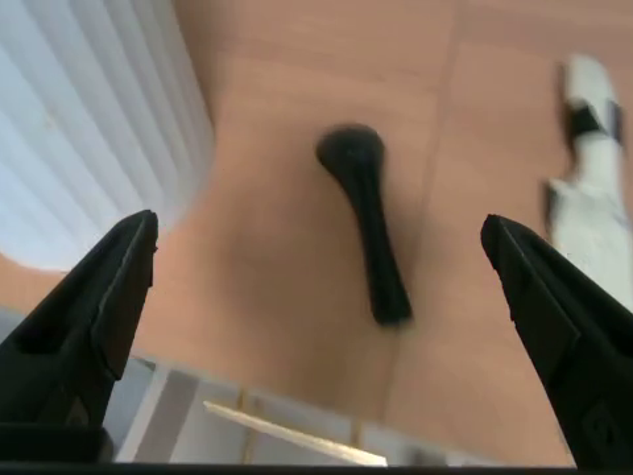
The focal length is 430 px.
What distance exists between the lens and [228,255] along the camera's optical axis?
28.5cm

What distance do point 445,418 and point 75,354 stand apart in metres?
0.22

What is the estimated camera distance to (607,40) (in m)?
0.43

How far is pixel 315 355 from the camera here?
0.26 meters

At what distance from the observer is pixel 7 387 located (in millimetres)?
63

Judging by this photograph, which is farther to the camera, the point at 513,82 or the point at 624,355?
the point at 513,82

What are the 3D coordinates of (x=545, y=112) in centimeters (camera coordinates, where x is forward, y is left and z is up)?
(37.3, -19.2, 10.5)

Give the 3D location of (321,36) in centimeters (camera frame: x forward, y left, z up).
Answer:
(40.4, -0.4, 18.9)

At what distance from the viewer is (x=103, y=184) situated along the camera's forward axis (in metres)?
0.20

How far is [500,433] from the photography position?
23.9cm

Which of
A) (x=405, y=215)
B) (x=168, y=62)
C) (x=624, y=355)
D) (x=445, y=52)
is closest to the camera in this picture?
(x=624, y=355)

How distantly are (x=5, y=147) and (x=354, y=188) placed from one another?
19.9 centimetres

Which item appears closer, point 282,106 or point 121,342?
point 121,342

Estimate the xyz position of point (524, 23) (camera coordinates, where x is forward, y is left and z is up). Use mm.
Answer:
(448, -210, 218)

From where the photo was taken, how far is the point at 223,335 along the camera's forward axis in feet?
0.84

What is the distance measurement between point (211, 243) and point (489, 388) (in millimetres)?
191

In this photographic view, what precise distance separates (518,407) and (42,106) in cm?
27.4

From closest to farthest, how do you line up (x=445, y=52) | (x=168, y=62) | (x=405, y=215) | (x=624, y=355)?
(x=624, y=355), (x=168, y=62), (x=405, y=215), (x=445, y=52)

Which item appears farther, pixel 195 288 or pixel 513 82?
pixel 513 82

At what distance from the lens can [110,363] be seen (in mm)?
84

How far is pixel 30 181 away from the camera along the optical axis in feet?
0.60

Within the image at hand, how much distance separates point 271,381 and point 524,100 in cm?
31.7

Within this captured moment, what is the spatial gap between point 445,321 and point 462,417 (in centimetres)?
5.5
